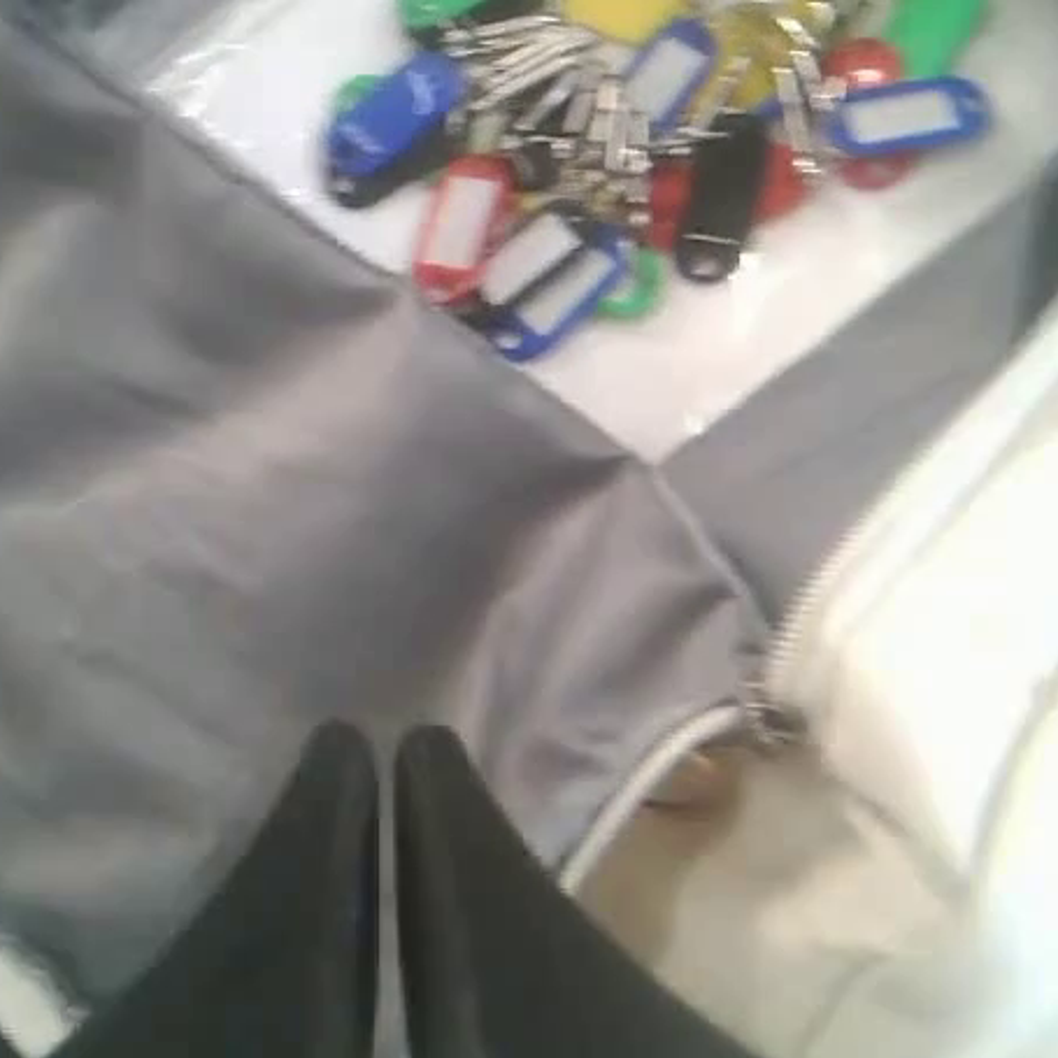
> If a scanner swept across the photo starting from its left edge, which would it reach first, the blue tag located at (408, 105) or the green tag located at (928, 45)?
the blue tag
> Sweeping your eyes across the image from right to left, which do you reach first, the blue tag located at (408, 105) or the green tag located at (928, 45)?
the green tag
